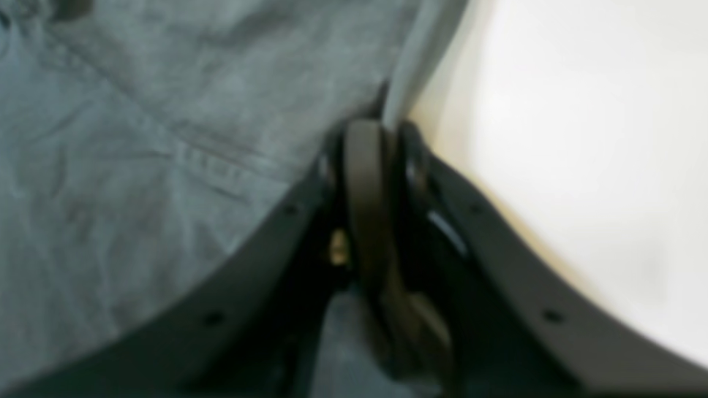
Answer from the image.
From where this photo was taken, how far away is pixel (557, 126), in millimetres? I'd say 95 millimetres.
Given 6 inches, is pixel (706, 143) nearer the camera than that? Yes.
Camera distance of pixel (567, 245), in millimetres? Around 96 millimetres.
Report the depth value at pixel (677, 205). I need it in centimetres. Around 8.7 centimetres.
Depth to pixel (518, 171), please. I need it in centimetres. Its depth is about 9.9 centimetres.
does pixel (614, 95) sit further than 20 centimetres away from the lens No.
